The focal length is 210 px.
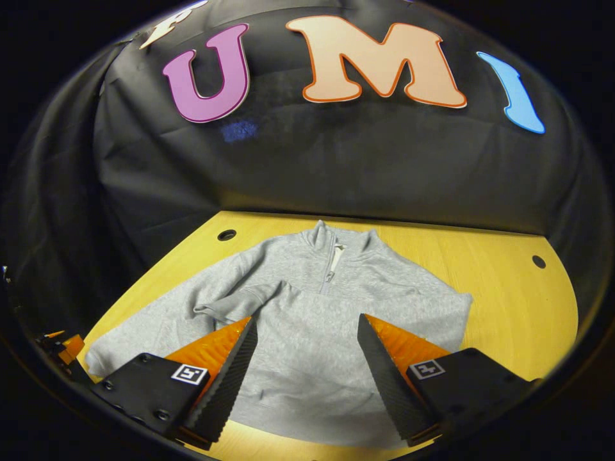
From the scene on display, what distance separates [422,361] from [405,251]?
0.381 m

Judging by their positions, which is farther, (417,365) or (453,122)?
(453,122)

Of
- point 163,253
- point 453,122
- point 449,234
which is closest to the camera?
point 453,122

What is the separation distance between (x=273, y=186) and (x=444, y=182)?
436 millimetres

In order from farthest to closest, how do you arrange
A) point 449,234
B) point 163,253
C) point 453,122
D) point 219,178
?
point 163,253
point 219,178
point 449,234
point 453,122

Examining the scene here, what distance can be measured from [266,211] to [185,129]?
383 mm

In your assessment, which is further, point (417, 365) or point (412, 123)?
point (412, 123)

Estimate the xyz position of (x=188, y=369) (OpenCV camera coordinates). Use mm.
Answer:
(-53, 70, 60)

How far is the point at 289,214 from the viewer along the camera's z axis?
2.044 feet

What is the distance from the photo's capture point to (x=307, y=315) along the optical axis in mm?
294

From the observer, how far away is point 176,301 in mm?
320

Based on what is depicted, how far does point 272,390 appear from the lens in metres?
0.174

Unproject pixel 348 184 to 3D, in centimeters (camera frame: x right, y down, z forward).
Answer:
(9.9, -12.6, 48.2)

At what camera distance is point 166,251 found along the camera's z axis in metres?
0.681

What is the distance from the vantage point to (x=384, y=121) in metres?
0.364

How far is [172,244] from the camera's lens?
67.8cm

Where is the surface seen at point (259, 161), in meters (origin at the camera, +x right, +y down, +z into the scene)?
(-0.122, -0.203, 0.492)

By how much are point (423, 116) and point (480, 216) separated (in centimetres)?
32.1

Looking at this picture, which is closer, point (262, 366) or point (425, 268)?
point (262, 366)

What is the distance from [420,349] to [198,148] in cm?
61.0

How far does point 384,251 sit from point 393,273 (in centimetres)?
6.2

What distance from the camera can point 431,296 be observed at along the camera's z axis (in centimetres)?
24.9

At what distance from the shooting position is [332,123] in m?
0.397
